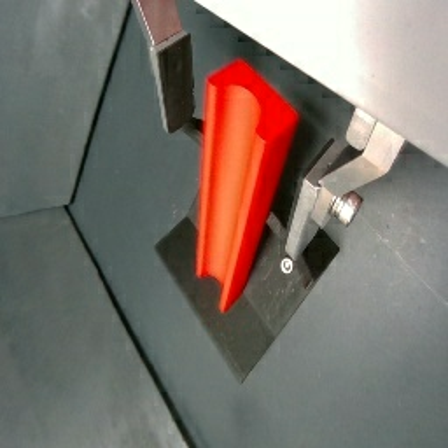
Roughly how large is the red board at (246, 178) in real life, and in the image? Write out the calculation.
Actual size ≈ 14.5 cm
Endpoints: (239, 296), (254, 70)
Size in pixels = sqrt((254 - 239)^2 + (296 - 70)^2) = 226 px
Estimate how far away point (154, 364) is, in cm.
32.8
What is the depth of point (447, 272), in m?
0.170
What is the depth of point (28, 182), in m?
0.376
